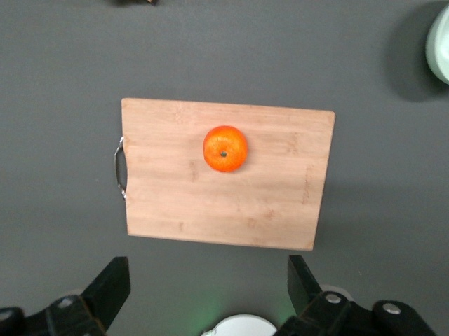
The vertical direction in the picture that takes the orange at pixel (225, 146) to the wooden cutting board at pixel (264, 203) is down.
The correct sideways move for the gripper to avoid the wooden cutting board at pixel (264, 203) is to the left.
